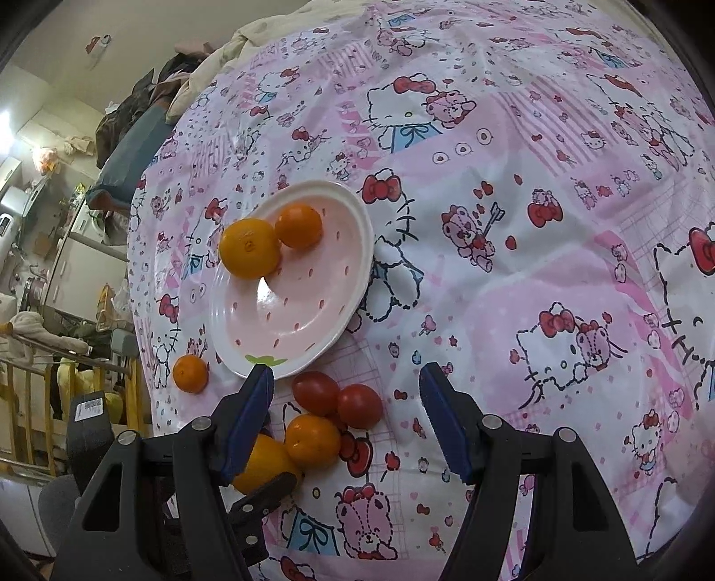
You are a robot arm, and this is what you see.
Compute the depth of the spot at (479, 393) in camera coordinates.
14.4 cm.

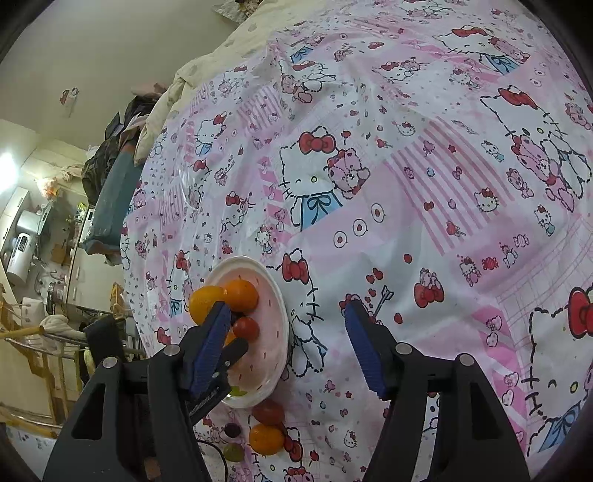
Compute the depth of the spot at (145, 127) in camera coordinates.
69.3 cm.

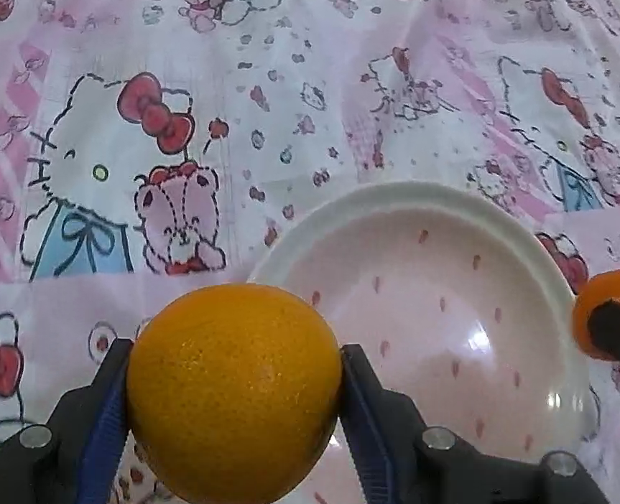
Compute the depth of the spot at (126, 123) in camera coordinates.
22.4 cm.

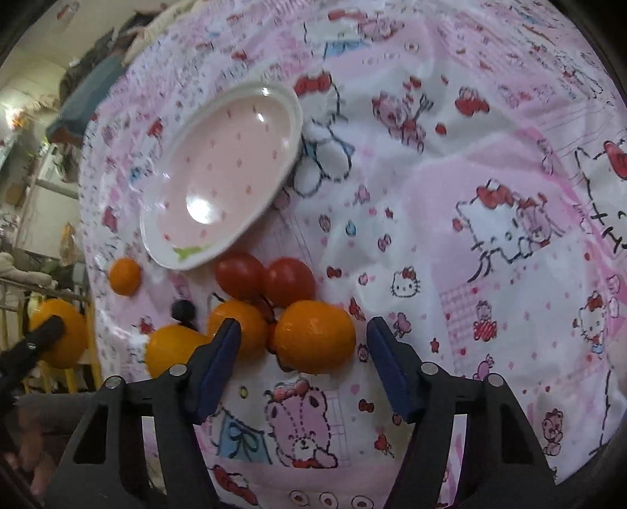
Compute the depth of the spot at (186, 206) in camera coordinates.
22.7 cm.

